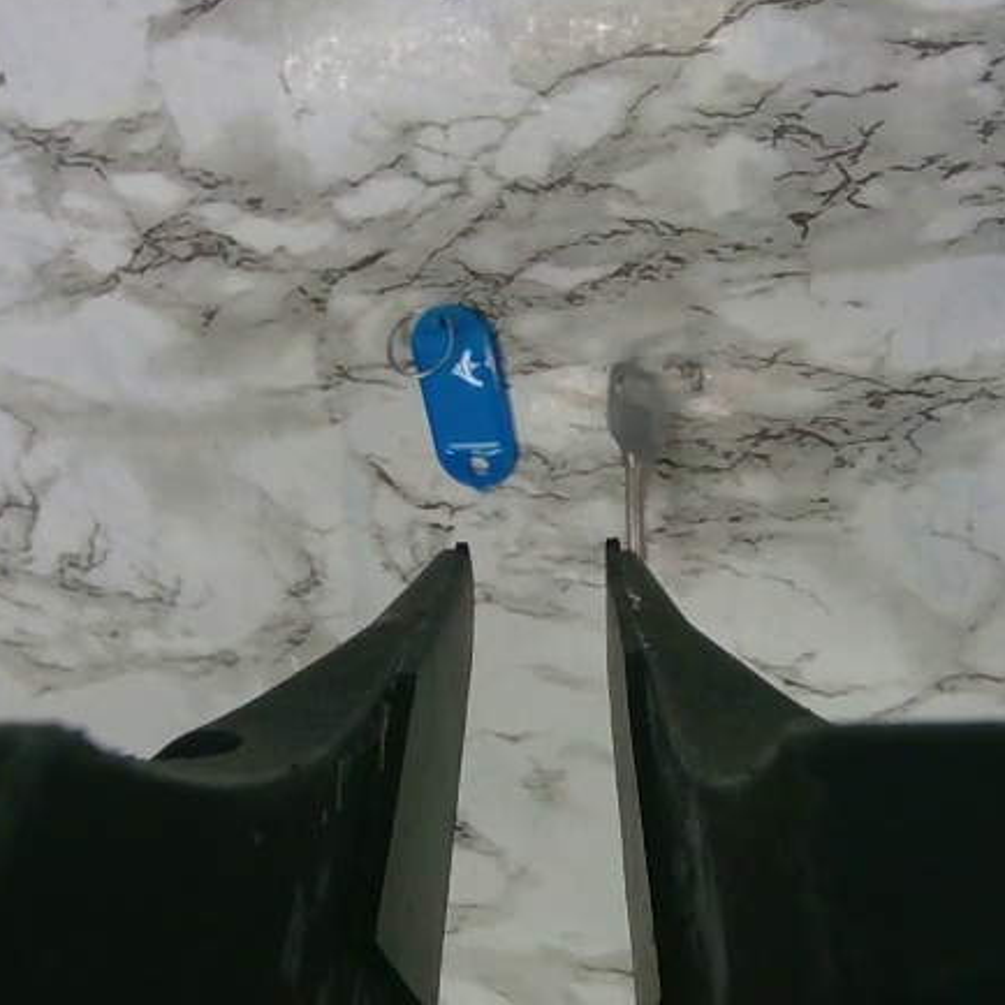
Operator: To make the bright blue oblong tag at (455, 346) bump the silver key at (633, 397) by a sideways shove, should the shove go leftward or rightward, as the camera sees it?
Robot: rightward
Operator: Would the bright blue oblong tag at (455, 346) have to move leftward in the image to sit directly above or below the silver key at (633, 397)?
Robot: no
